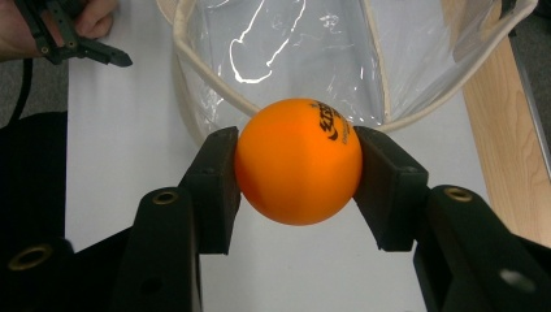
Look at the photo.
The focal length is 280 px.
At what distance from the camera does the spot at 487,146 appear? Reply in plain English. Its depth is about 36.9 centimeters.
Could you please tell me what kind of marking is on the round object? Black printed lettering
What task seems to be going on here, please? A gripper seems to be holding a ball near a clear bag or container, perhaps to put it inside.
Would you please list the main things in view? Orange ball, black gripper fingers, clear plastic bag or container, white surface, part of a hand
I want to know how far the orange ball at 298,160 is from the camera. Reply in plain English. I'd say 8.3 centimeters.
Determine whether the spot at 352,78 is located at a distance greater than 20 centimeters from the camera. Yep.
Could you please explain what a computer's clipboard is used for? It temporarily holds copied or cut content so that it can be pasted elsewhere.
